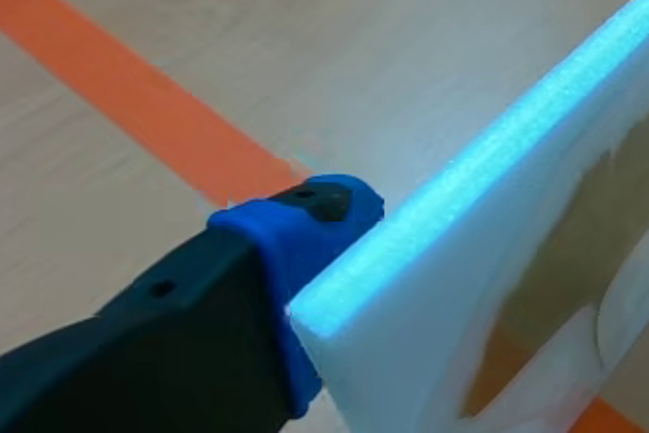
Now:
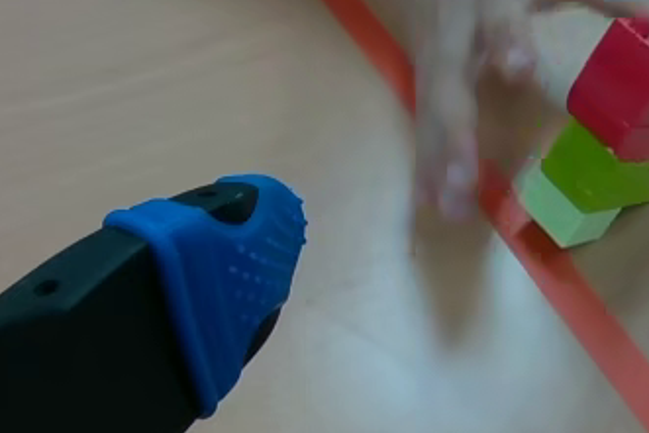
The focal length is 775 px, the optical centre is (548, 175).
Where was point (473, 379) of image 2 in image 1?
out of view
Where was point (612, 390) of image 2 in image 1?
out of view
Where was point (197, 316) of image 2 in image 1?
on the gripper
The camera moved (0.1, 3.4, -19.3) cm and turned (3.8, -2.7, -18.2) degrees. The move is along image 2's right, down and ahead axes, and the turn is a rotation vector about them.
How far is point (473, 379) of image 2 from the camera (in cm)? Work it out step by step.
Same point in image 1: out of view, so can't triangulate
Estimated depth ~ 30.8 cm
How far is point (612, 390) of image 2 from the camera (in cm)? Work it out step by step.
Same point in image 1: out of view, so can't triangulate
Estimated depth ~ 31.3 cm
